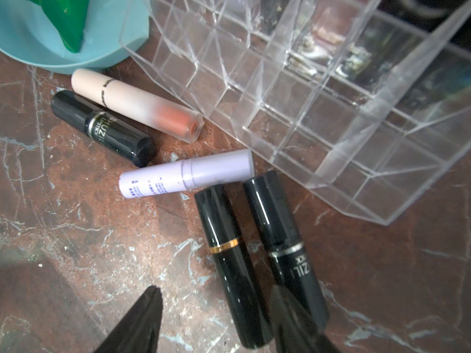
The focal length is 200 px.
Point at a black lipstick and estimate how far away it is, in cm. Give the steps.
Pixel: (81, 113)
Endpoints: (53, 96), (153, 157)
Size in the image = √((153 − 53)² + (157 − 96)²) = 117 px
Real size ≈ 7.8 cm
Depth = focal length × real size ÷ size in the image = 200 × 7.8 ÷ 117 = 13.3 cm
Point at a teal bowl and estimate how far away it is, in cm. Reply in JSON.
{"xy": [14, 24], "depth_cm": 16.0}
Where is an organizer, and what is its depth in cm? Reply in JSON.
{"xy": [349, 94], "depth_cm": 10.2}
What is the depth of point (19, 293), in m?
0.15
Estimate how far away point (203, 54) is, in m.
0.13
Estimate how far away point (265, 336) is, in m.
0.10
